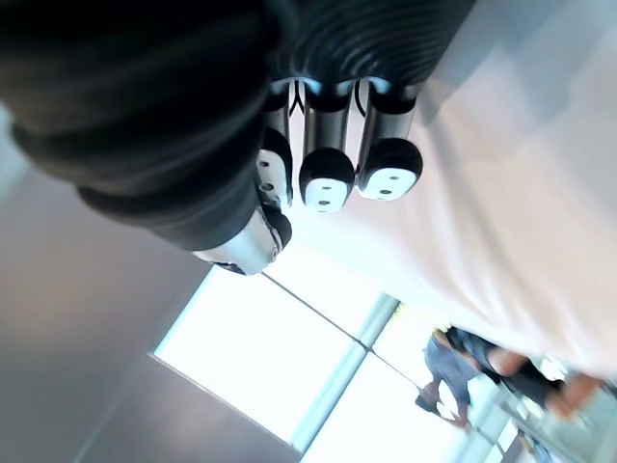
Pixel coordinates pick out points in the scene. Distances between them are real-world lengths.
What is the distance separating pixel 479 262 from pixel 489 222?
3.8cm

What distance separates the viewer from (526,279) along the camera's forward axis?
0.189 metres

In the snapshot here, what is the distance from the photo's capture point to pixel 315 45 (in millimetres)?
65

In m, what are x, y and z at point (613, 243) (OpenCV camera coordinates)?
(0.152, 0.000, 0.138)

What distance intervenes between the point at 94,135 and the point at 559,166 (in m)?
0.170

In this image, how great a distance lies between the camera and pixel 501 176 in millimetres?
150

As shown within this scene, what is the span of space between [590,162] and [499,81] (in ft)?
0.168

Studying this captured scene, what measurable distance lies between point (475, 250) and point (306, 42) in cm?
18.2

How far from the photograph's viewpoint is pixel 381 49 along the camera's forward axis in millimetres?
69

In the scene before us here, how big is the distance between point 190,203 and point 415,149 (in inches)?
3.12

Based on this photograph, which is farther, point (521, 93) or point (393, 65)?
point (521, 93)

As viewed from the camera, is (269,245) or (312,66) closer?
(312,66)

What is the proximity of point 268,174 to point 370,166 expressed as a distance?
37 millimetres

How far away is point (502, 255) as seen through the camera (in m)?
0.186

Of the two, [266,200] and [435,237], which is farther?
[435,237]

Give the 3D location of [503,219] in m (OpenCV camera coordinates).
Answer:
(0.117, -0.013, 0.167)

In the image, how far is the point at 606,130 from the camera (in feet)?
0.353

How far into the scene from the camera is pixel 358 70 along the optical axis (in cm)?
7.4

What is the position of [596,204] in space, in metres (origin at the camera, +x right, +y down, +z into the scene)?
(0.134, -0.018, 0.130)

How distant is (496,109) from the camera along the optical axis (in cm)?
12.6

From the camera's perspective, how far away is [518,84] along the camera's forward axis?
0.114 metres

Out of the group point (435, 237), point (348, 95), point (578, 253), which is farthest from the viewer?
point (435, 237)

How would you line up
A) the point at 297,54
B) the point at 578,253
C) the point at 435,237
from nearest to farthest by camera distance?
the point at 297,54 < the point at 578,253 < the point at 435,237
